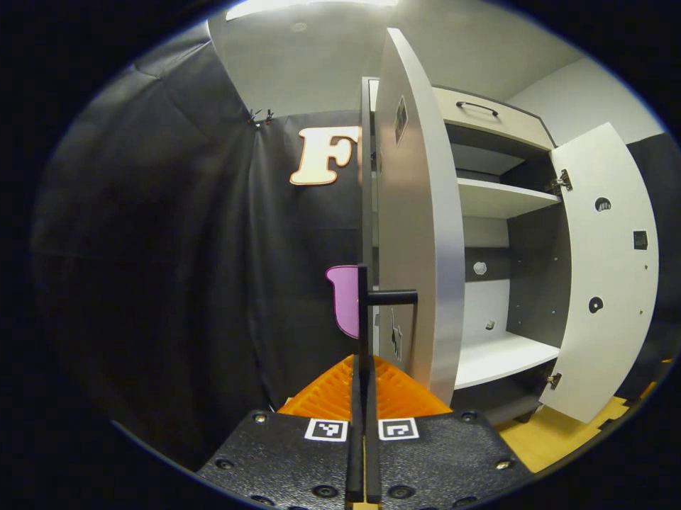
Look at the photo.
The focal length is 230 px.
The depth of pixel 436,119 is 102 millimetres.
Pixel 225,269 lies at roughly 627 millimetres from the camera.
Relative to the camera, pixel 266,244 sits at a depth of 743 millimetres.
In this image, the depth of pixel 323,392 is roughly 91 millimetres.
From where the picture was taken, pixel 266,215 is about 747 millimetres away.
